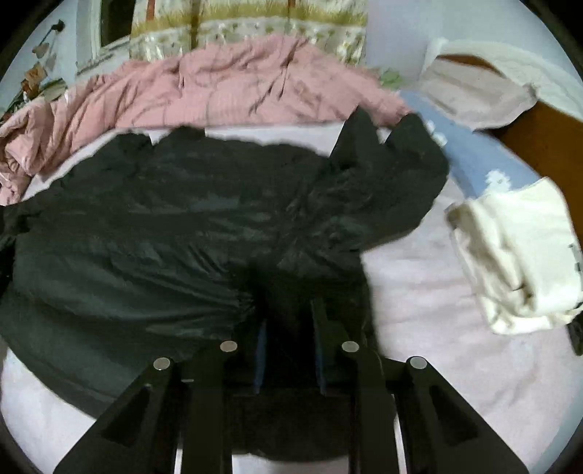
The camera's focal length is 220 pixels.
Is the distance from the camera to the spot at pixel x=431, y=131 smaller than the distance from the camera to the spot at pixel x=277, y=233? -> nope
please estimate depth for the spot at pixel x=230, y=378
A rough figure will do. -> around 65 millimeters
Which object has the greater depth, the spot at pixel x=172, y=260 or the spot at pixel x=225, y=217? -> the spot at pixel x=225, y=217
